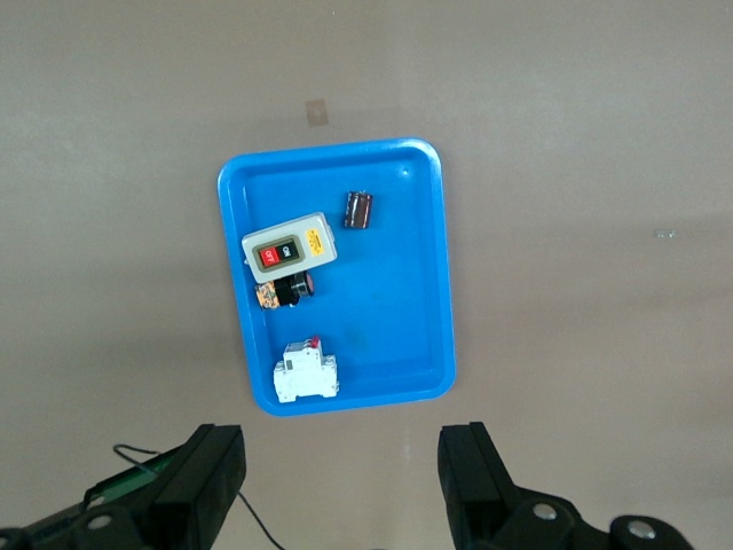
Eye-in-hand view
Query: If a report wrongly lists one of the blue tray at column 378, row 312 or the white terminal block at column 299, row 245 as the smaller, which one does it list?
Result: the blue tray
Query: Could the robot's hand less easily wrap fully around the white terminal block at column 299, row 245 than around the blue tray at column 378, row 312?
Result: no
